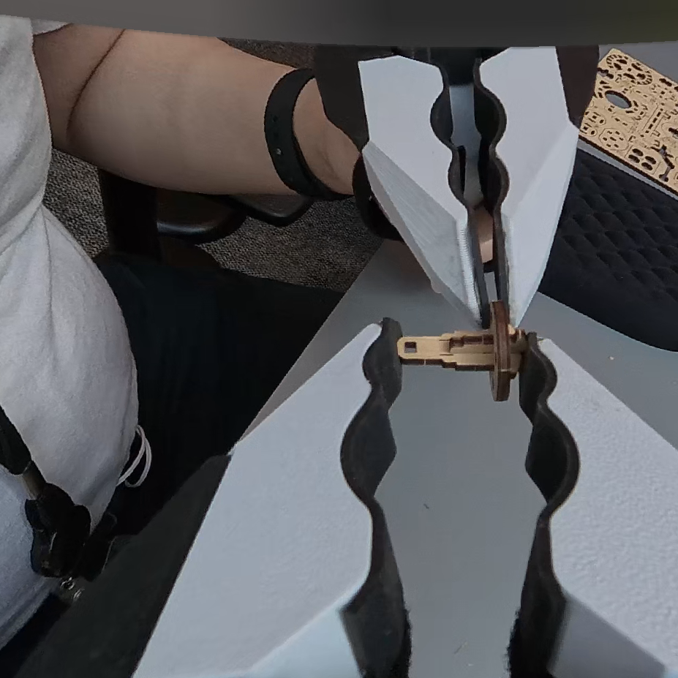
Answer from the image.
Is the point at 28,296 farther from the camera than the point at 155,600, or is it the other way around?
The point at 28,296
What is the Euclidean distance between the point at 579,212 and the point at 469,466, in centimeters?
17.8 cm
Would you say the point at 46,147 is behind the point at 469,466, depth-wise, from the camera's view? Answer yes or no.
Yes
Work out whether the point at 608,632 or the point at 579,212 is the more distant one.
The point at 579,212
